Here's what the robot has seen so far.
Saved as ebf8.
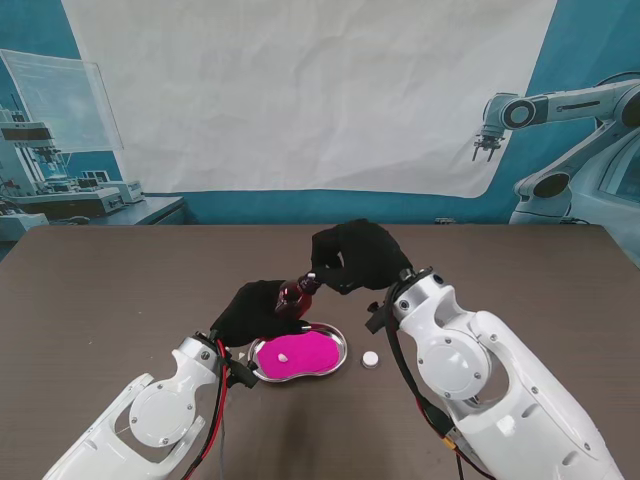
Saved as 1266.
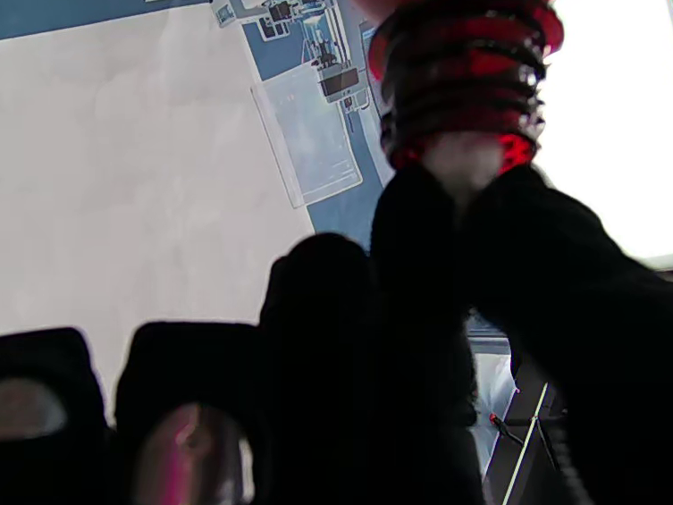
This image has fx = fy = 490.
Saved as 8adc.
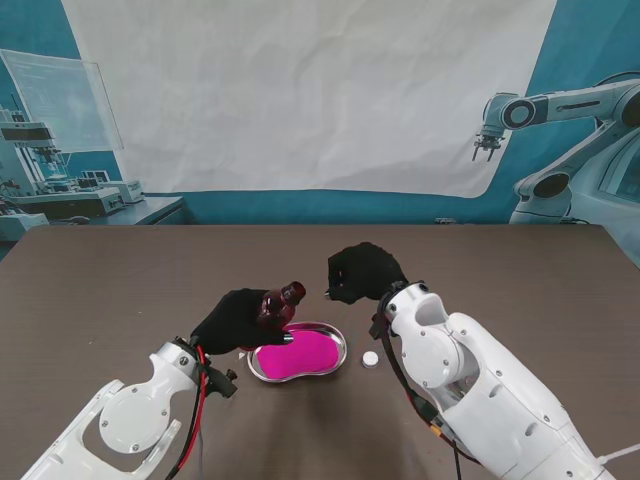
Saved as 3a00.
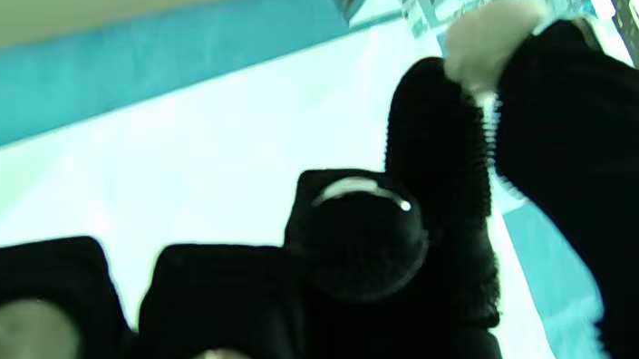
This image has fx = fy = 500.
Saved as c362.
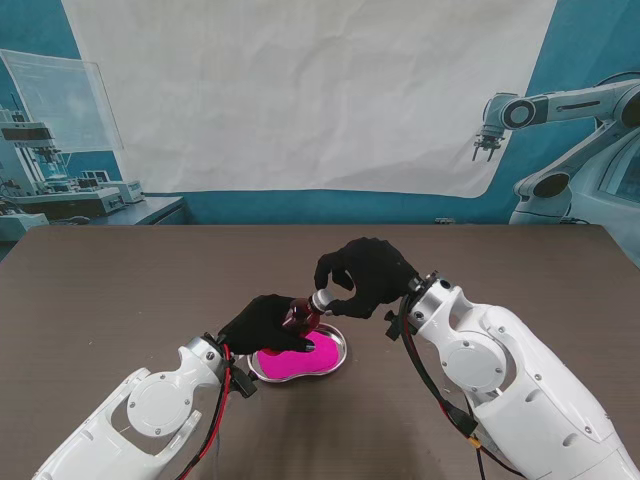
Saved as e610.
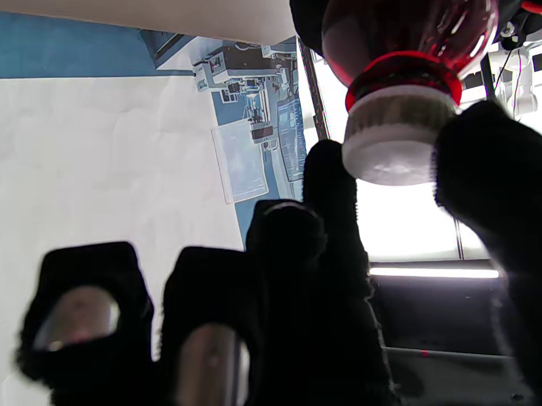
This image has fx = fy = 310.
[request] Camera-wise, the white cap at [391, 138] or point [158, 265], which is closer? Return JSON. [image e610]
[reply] {"result": "white cap at [391, 138]"}
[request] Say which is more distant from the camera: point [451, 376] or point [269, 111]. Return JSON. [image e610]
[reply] {"result": "point [451, 376]"}
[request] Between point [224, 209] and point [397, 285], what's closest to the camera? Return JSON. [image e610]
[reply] {"result": "point [224, 209]"}
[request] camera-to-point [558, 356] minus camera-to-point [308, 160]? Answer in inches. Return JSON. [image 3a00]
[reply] {"result_in": 8.5}
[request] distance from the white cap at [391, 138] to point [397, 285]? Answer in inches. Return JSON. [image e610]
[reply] {"result_in": 130.1}
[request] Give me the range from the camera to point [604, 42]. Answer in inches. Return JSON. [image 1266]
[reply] {"result_in": 114.6}
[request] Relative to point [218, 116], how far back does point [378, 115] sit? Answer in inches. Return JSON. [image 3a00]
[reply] {"result_in": 5.3}
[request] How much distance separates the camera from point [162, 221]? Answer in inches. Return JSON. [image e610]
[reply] {"result_in": 26.1}
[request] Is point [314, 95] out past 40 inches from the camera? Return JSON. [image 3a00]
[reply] {"result": false}
